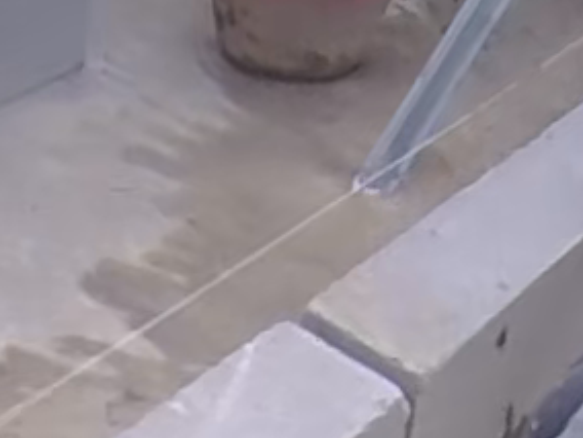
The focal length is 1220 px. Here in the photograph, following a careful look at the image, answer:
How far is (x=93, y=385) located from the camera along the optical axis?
1.03 metres

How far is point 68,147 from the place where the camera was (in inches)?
52.23

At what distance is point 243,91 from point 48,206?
344 mm

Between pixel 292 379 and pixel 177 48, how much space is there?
888 millimetres

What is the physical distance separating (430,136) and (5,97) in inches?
19.31

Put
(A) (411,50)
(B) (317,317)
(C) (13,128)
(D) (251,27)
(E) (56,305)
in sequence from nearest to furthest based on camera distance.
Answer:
1. (B) (317,317)
2. (E) (56,305)
3. (C) (13,128)
4. (D) (251,27)
5. (A) (411,50)

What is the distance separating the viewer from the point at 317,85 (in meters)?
1.51

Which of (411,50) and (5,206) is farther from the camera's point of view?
(411,50)

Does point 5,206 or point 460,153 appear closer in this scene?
point 5,206

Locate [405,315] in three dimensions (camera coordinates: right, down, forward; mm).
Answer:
(77, 65, 837)

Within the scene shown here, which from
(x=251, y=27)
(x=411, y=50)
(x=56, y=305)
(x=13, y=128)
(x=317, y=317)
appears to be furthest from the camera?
(x=411, y=50)

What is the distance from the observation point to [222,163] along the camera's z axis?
1.38 meters

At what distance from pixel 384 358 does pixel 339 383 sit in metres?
0.04

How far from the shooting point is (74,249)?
1.20 meters

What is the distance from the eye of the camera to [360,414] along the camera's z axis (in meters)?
0.77

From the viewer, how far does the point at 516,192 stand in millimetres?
987

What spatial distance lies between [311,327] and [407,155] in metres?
0.57

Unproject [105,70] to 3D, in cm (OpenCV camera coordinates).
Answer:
(-22.6, -17.9, 147.2)

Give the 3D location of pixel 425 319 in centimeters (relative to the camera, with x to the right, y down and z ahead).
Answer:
(9.1, 6.8, 83.9)

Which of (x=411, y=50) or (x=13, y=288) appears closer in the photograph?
(x=13, y=288)

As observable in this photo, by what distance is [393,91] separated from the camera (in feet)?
4.84

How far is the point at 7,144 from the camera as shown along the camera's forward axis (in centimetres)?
135.9

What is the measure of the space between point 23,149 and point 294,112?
13.01 inches
